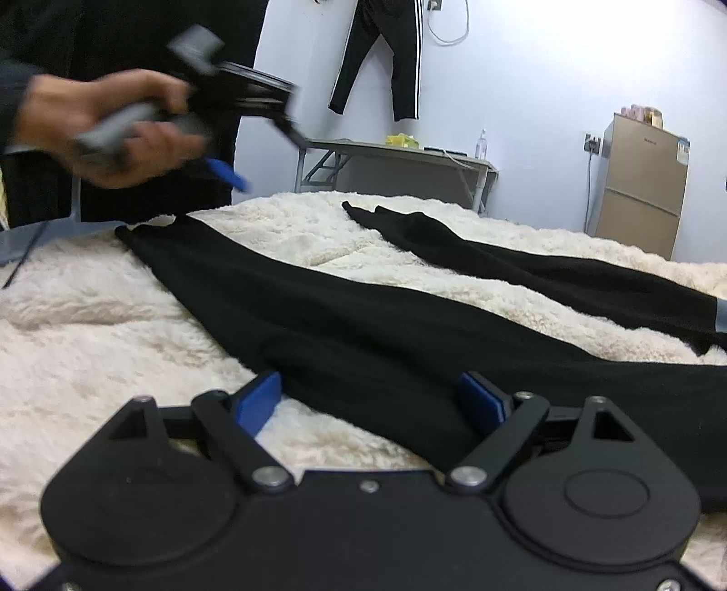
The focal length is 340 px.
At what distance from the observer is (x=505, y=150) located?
147.5 centimetres

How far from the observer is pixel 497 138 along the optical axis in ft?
4.839

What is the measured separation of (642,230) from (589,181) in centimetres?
47.6

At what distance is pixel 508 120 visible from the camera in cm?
142.4

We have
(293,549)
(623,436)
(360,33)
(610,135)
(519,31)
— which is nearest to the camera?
(293,549)

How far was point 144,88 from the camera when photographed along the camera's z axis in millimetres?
167

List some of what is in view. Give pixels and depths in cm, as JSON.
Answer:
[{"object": "cream fleece blanket", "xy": [114, 328], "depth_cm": 14.7}, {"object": "grey folding table", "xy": [400, 152], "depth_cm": 133.2}, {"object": "tan fridge", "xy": [641, 182], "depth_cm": 91.5}]

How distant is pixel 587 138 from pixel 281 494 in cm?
183.1

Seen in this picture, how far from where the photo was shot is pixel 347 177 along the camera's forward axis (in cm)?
187.5

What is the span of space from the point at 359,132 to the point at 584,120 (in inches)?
49.21

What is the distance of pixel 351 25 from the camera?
63.19 inches

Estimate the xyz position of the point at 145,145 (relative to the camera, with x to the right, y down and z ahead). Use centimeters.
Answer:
(-16.2, -11.2, 18.5)

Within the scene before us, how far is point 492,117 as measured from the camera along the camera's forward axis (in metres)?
1.457

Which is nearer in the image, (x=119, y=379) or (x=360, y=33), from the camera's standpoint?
(x=119, y=379)

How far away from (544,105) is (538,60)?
10.85 inches

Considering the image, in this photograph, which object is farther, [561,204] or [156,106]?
[561,204]

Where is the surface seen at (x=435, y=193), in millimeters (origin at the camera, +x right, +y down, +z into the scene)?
(329, -533, 1607)

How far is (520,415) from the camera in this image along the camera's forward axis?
7.9 cm
